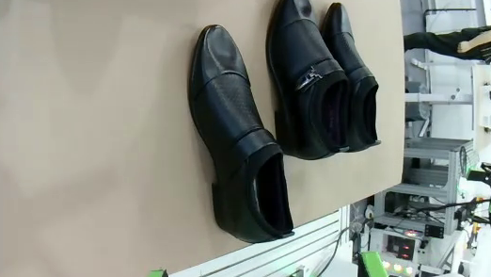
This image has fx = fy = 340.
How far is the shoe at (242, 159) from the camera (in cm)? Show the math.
Real span ~ 26.7 cm
Opposite edges: (211, 25), (262, 241)
Span in pixels = sqrt((262 - 211)**2 + (241 - 25)**2) = 222 px
Distance = focal length * real span / span in pixels = 340 * 26.7 / 222 = 40.9 cm
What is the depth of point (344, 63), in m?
0.547
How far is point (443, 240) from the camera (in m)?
2.440
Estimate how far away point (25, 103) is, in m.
0.267
